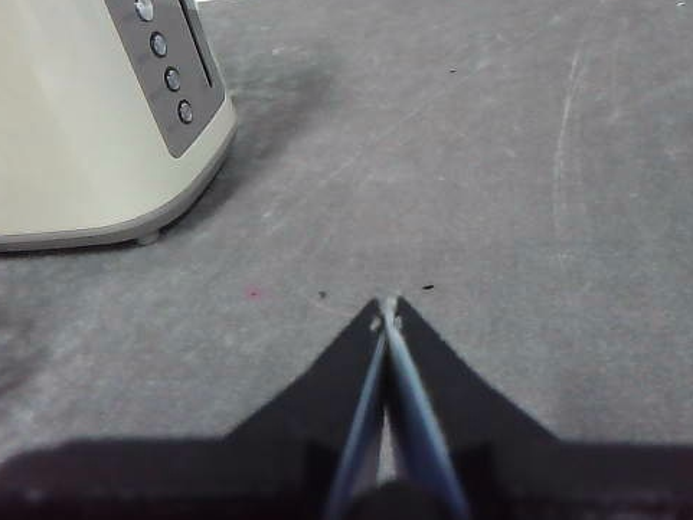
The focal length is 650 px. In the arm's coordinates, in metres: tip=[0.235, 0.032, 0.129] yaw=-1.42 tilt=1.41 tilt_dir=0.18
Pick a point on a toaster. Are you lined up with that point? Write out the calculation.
Toaster: pixel (77, 115)
Where the gripper would land if it went straight down: below the picture
Offset right in the picture ≈ -0.162 m
Offset up in the picture ≈ 0.210 m
Picture right, in the arm's axes = (cos(yaw), sin(yaw)) = (cos(-1.42), sin(-1.42)) = (0.150, -0.989)
Picture up, in the arm's axes = (-sin(yaw), cos(yaw)) = (0.989, 0.150)
Move = offset right * picture right + offset up * picture up = -0.162 * (0.150, -0.989) + 0.210 * (0.989, 0.150) = (0.183, 0.192) m
Target = tip + move = (0.235, 0.032) + (0.183, 0.192) = (0.418, 0.224) m
Length of the move = sqrt(0.183^2 + 0.192^2) = 0.265 m
Lined up (within 0.02 m)? 0.265 >= 0.02, so no
